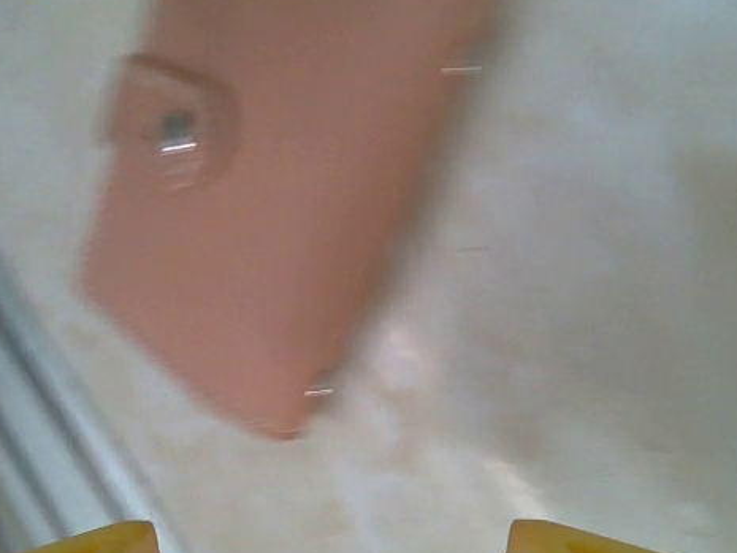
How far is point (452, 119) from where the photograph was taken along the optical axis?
5.24 inches

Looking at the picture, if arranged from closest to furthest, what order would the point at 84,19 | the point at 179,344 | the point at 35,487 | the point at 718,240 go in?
the point at 718,240 < the point at 179,344 < the point at 84,19 < the point at 35,487

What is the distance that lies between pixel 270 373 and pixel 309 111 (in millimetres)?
56

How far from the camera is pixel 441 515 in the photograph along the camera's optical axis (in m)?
0.140

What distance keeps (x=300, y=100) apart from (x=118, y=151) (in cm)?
5.3

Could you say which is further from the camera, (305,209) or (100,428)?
(100,428)

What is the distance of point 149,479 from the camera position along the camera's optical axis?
0.583ft

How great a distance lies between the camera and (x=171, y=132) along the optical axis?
0.459ft

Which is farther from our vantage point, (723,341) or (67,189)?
(67,189)

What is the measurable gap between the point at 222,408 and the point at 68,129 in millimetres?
99

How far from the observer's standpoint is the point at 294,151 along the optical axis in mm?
127

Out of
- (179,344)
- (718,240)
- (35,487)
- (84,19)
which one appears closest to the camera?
(718,240)

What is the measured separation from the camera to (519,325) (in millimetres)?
130

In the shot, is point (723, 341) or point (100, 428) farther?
point (100, 428)

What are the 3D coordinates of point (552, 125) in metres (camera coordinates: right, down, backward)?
(0.036, -0.029, -0.125)

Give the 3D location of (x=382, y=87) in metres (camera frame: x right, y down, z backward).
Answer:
(0.002, -0.035, -0.119)

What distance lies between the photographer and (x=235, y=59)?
0.430 feet

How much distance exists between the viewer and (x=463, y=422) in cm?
13.7

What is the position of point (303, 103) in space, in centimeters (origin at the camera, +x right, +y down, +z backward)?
(-1.3, -3.4, -12.5)

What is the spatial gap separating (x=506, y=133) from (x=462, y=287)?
32mm

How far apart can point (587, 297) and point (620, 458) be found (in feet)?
0.107

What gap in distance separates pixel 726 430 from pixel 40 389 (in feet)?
0.621

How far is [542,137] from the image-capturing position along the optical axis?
12.6 cm
